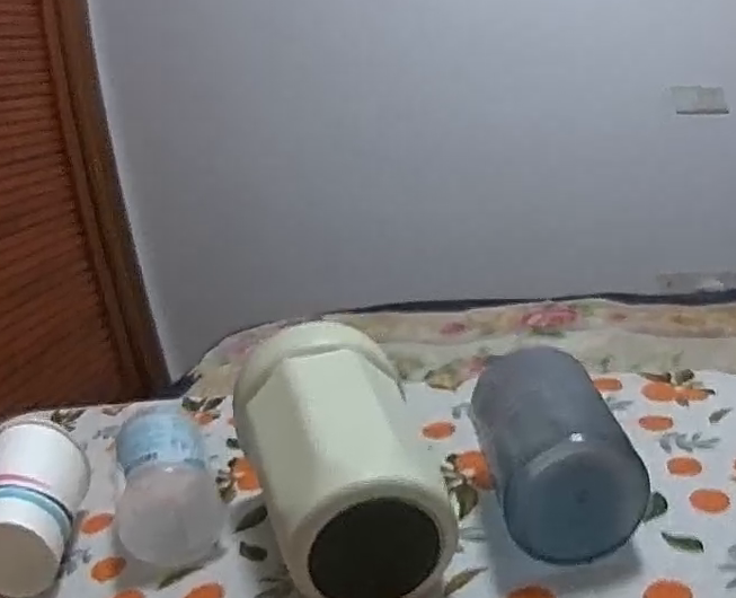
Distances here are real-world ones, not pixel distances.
Prompt: How far apart, point to point, are pixel column 413, row 190 and pixel column 253, row 40?
Response: Roughly 0.75 metres.

Prompt: What is the distance between the camera and pixel column 629, row 212?
Response: Roughly 2.10 metres.

Prompt: For this photo, is pixel column 413, row 190 or pixel column 15, row 467 closer to the camera?
Response: Pixel column 15, row 467.

Prompt: Could you estimate how far pixel column 698, row 348 is from the camera?
Response: Roughly 1.14 metres.

Prompt: Would pixel column 617, row 200 be more than 1 metre from the camera in this shot?
Response: Yep.

Prompt: Looking at this photo, what's the depth of pixel column 253, row 40?
Response: Roughly 2.21 metres.

Prompt: Would you say pixel column 152, row 179 sits under 4.8 metres away from the camera?
Response: Yep.

Prompt: Calculate the distance from pixel column 698, row 348 to pixel column 152, row 179.
Response: Roughly 1.95 metres.

